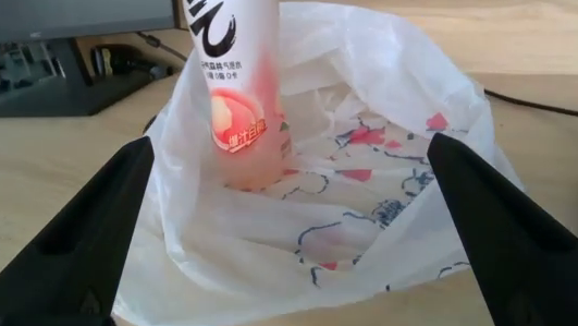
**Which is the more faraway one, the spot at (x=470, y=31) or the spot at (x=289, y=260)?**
Probably the spot at (x=470, y=31).

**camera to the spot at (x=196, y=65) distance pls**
Around 30.0 cm.

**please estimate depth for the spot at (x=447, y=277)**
Approximately 20.8 cm.

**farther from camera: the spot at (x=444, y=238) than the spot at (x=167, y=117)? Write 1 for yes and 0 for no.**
0

